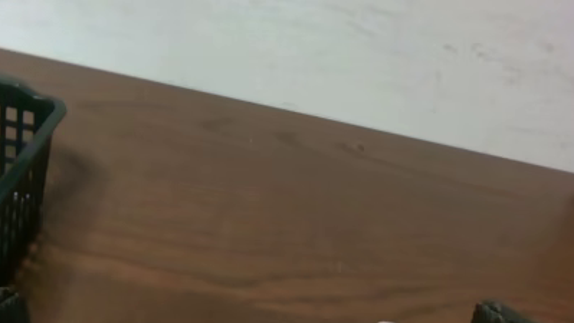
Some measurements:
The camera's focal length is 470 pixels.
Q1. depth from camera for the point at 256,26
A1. ~571 mm

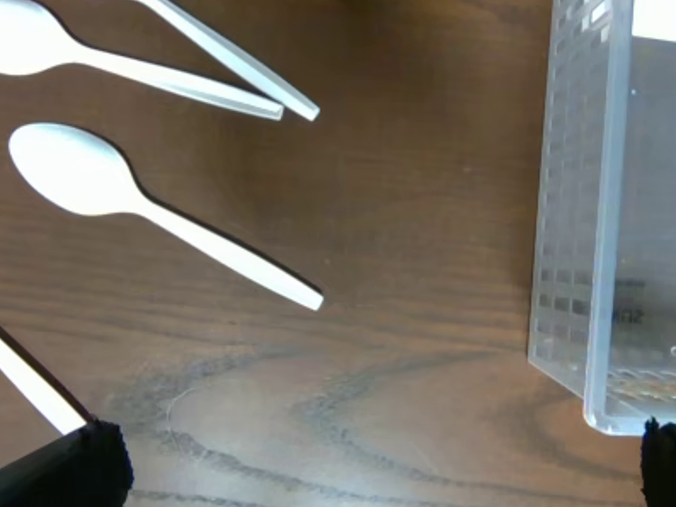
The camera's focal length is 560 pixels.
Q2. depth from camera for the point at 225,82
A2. ~283 mm

